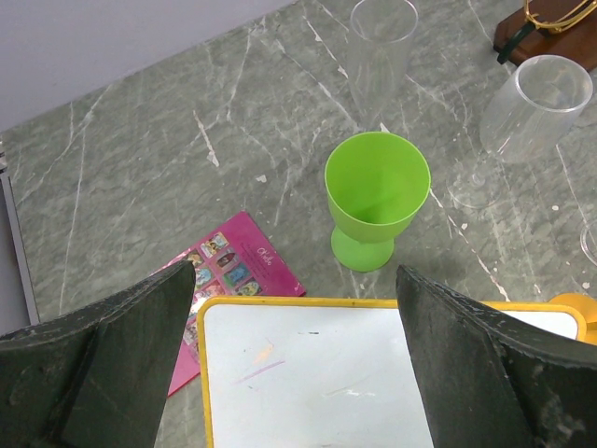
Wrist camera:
1. Tell me whether the pink booklet located at (x=235, y=260) or the whiteboard located at (x=299, y=377) is closer to the end effector's fingertips. Answer in a sentence.
The whiteboard is nearest.
2. Could you estimate how far the green cup located at (x=378, y=176) is from the camera? Use meters. Roughly is fine. Answer in a sentence.
I'd estimate 0.35 meters.
3. To grab the green cup located at (x=378, y=176), do I steer left or right? Tell me briefly.
Confirmed: right.
